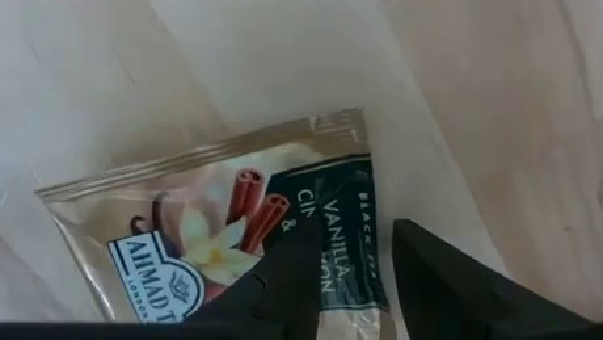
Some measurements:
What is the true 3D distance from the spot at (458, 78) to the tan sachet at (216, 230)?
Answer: 2.7 inches
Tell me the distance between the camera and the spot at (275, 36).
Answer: 3.7 inches
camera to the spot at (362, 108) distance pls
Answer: 3.8 inches
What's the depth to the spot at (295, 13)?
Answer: 3.6 inches
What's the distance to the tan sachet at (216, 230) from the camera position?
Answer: 4.3 inches
